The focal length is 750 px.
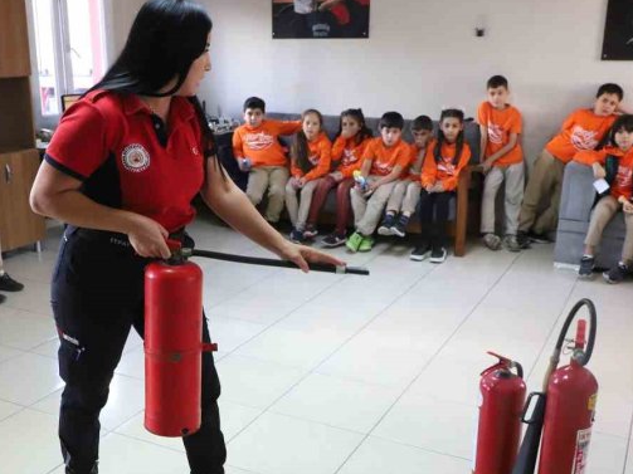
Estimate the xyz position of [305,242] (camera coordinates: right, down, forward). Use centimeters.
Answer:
(-9, 4, 598)

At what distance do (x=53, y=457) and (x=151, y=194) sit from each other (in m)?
1.31

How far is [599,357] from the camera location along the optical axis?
3674 millimetres

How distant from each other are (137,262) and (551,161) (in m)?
4.59

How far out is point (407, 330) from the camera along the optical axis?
13.2ft

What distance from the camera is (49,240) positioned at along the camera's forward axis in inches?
226

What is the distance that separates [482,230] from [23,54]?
3595mm

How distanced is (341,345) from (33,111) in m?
3.19

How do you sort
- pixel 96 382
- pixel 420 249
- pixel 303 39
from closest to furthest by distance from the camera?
pixel 96 382 → pixel 420 249 → pixel 303 39

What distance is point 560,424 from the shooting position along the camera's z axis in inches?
83.3

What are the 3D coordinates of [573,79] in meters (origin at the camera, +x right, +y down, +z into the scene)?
(1.91, -1.17, 5.90)

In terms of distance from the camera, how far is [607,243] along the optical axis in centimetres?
507

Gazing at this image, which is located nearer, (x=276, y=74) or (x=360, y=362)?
(x=360, y=362)

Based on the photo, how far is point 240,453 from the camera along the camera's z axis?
8.79 feet

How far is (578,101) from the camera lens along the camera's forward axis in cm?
590

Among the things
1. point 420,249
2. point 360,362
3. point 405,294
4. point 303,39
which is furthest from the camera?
point 303,39

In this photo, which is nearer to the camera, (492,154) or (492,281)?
(492,281)

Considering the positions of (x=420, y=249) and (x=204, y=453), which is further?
(x=420, y=249)

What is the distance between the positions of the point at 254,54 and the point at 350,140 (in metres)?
1.51

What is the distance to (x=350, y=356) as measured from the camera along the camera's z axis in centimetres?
364

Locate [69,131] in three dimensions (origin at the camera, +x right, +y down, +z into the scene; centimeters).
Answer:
(-57, -24, 172)

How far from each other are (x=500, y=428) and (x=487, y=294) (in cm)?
238

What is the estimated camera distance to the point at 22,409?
2.97 meters
